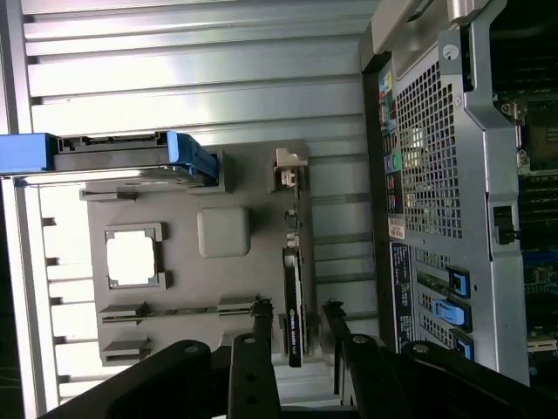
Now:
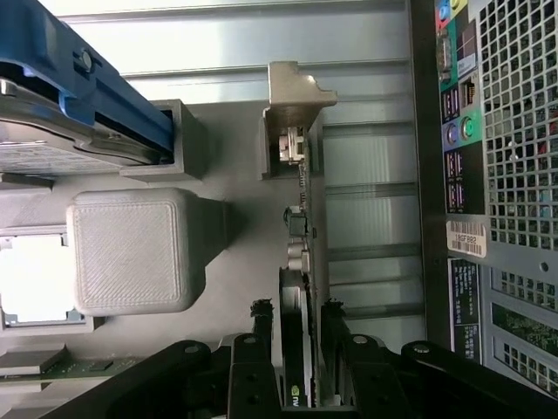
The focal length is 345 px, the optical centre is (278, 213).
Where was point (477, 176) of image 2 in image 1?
[399, 191]
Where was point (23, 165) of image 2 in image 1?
[135, 189]
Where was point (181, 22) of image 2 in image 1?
[216, 90]
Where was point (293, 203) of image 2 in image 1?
[290, 208]
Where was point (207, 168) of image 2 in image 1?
[235, 186]
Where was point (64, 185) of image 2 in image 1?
[143, 198]
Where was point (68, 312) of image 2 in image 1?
[149, 279]
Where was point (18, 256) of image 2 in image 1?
[119, 243]
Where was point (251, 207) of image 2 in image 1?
[263, 210]
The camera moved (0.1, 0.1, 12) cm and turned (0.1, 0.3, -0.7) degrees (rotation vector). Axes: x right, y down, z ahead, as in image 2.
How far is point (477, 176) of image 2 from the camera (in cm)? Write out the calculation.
Same point in image 1: (399, 191)
Lens distortion: small
Corrected for the turn = (399, 191) rotated by (-0.1, -0.3, 0.7) degrees = (397, 193)
Parallax in x = 397 - 477 = -80 px
Pixels from centre = 397 - 278 = 119 px
Depth = (focal length * move right - pixels from centre * move ahead) / parallax = (345 * 0.1 - 119 * 12) / (-80) = (34.5 - 1428) / (-80) = -1393.5 / (-80) = 17.4 cm
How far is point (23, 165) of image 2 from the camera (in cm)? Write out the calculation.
Same point in image 1: (135, 189)
Lens distortion: small
Corrected for the turn = (135, 189) rotated by (-0.1, -0.3, 0.7) degrees = (133, 188)
Parallax in x = 133 - 23 = 110 px
Pixels from centre = 133 - 278 = -145 px
Depth = (focal length * move right - pixels from centre * move ahead) / parallax = (345 * 0.1 - (-145) * 12) / 110 = (34.5 - (-1740)) / 110 = 1774.5 / 110 = 16.1 cm
